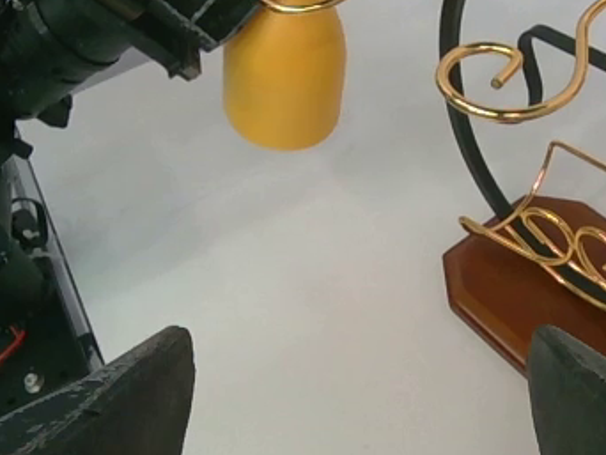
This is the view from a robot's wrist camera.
> Compute the depth of pixel (477,261) in camera coordinates. In mm, please.
502 mm.
> What's the distance to pixel (273,101) from the camera position in mm?
426 mm.
> How far back is pixel (353,80) relative to pixel (178,257), as seen by the camera in mm?
102 mm.
> Give me the range from the camera to pixel (280,126). In mm, please.
440 mm.
